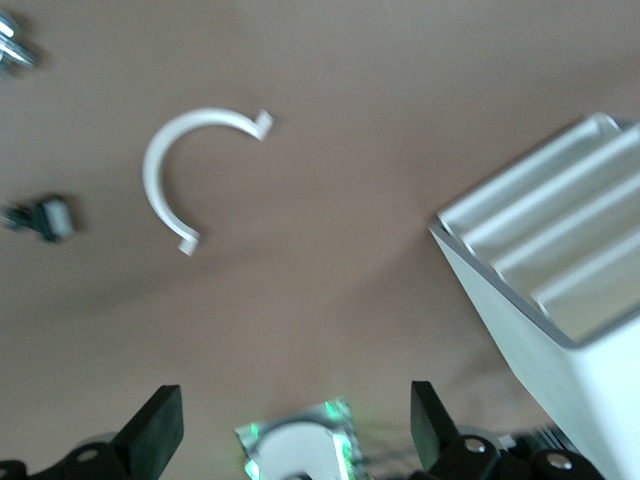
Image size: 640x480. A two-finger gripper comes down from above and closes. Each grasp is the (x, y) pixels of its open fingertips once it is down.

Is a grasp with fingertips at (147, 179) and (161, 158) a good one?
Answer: No

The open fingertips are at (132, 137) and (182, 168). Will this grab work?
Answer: Yes

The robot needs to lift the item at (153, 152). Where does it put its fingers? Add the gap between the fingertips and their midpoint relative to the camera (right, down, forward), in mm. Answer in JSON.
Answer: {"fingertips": [[145, 138], [174, 156]], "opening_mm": 35, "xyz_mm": [-188, -112, 445]}

